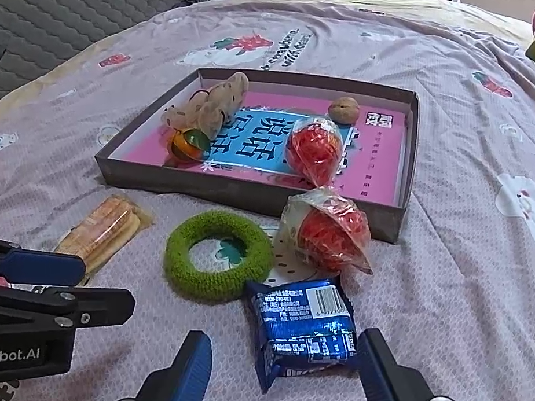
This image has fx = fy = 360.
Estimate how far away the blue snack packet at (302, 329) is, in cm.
21.4
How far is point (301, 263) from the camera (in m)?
0.250
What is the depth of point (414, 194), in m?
0.308
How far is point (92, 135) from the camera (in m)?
0.388
